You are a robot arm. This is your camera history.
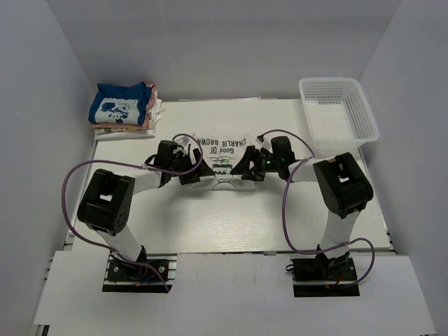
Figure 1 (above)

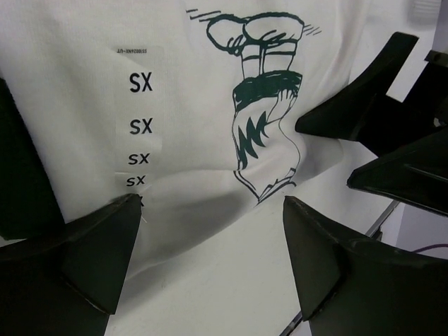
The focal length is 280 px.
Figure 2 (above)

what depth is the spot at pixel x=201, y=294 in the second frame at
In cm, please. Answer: ~22.2cm
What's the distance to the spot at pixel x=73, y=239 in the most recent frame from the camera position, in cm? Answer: ~8.5cm
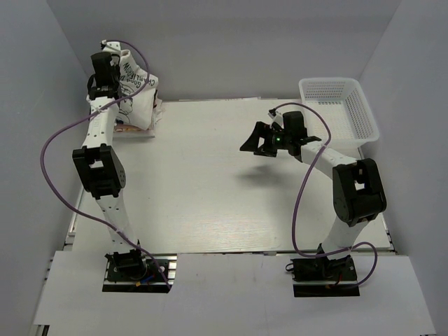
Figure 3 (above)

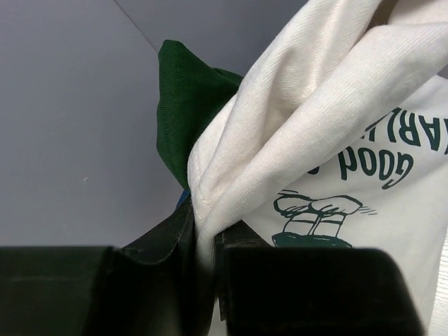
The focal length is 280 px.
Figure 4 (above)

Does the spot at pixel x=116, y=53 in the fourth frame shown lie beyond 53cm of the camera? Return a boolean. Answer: False
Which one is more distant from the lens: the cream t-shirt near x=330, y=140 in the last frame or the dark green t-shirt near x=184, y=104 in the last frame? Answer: The dark green t-shirt
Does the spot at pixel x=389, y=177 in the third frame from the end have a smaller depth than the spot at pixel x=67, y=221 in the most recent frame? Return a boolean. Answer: True
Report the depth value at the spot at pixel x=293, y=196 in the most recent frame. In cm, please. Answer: ~17.8cm
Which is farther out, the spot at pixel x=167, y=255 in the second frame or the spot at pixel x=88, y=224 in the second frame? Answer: The spot at pixel x=167, y=255 in the second frame
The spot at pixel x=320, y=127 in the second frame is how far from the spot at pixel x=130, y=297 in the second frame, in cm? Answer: ~20.7cm
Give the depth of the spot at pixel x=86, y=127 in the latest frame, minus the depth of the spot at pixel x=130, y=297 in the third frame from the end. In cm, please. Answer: 8.3cm
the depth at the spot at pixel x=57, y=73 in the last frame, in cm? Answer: ~22.4cm
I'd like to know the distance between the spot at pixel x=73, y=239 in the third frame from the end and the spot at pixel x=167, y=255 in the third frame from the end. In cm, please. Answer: ~10.2cm
